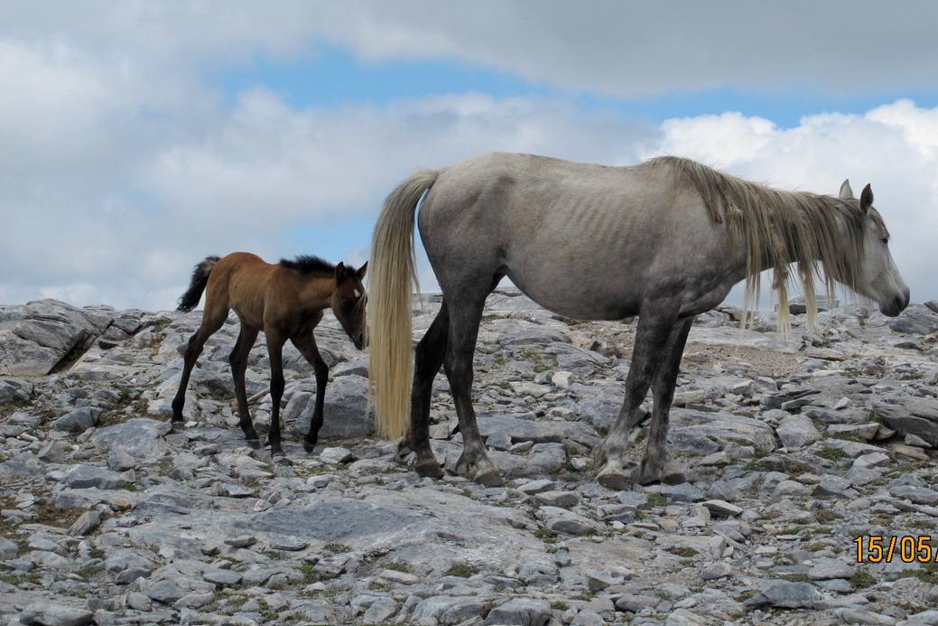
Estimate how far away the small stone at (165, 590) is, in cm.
648.4
